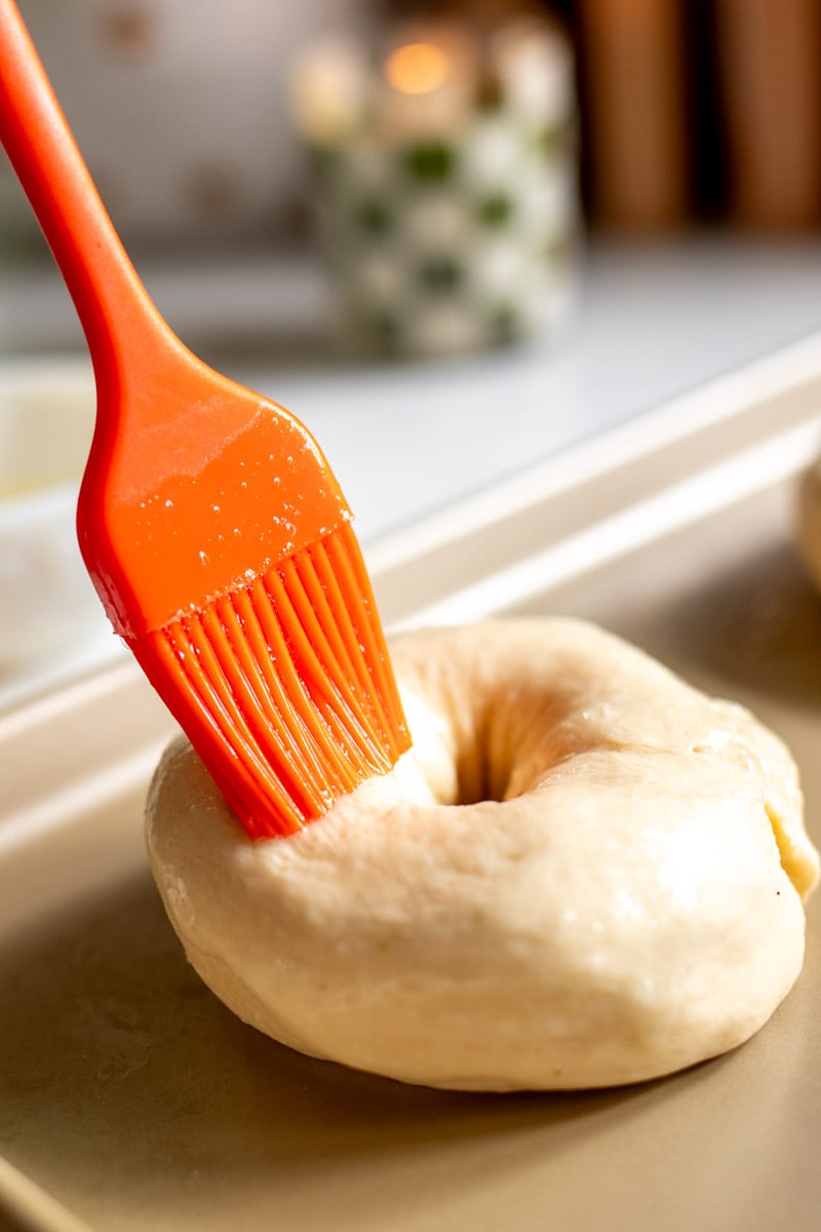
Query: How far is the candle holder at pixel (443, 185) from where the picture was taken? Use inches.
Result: 26.0 in
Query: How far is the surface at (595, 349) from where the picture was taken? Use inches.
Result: 28.7 in
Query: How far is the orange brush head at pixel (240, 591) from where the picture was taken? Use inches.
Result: 15.0 in
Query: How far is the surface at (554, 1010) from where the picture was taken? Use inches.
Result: 14.4 in
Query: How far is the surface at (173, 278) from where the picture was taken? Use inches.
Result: 33.6 in
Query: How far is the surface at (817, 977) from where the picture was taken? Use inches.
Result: 15.6 in
